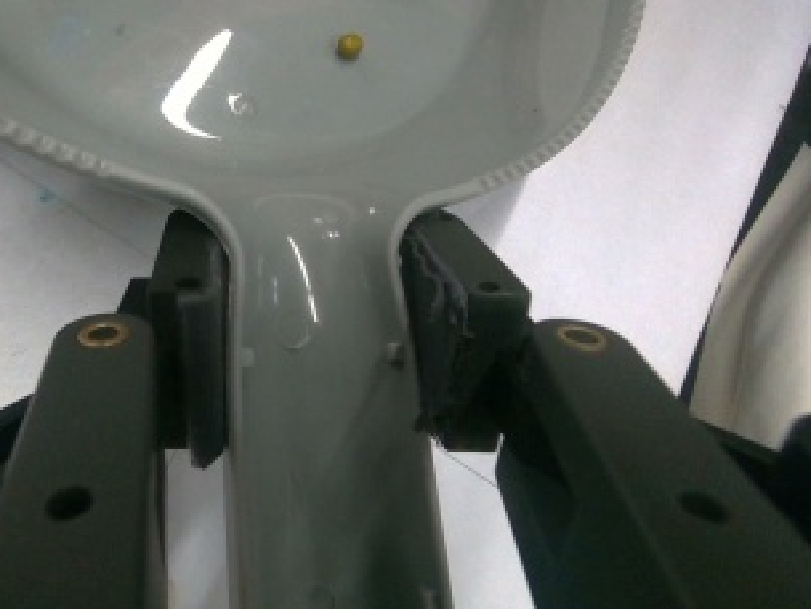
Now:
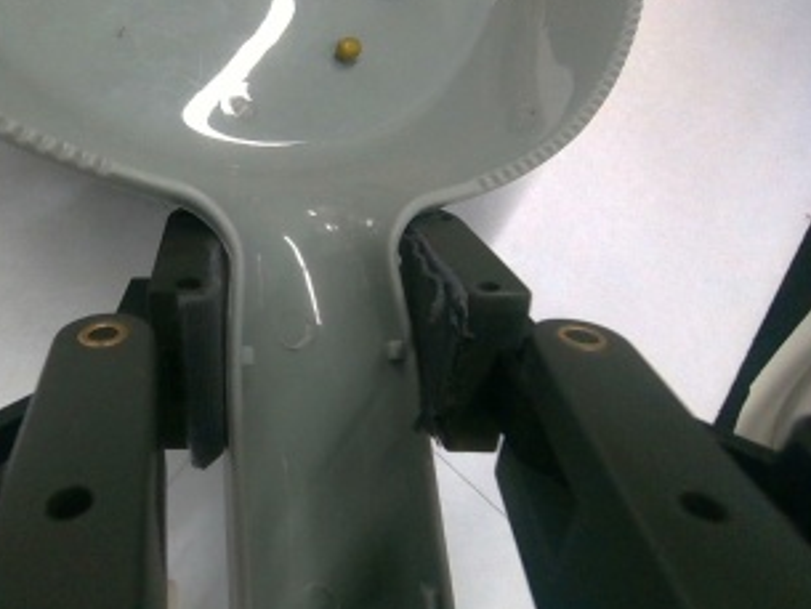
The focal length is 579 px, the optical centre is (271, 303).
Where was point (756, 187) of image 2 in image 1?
[726, 82]
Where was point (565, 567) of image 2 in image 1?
on the gripper
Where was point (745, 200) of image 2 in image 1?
[716, 99]
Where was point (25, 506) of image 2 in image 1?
on the gripper
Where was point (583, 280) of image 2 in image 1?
[553, 218]
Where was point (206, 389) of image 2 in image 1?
on the gripper
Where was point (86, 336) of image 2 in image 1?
on the gripper
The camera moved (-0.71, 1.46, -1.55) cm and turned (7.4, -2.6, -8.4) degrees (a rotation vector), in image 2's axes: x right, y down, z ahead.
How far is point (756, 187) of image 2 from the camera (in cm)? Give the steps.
Match in image 1: (726, 82)
Lens distortion: small
With the camera's turn undone = (726, 82) rotated by (-7.4, 2.6, 8.4) degrees = (776, 227)
Parallax in y = 227 - 187 = 40 px
Pixels from centre = 227 - 303 = -76 px
Depth = (focal length * move down - pixels from centre * move ahead) / parallax = (579 * 1.46 - (-76) * (-1.55)) / 40 = (845.34 - 117.8) / 40 = 727.54 / 40 = 18.2 cm
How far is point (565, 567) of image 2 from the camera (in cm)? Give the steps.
Match in image 1: it moves with the camera, so can't triangulate
Estimated depth ~ 6.2 cm
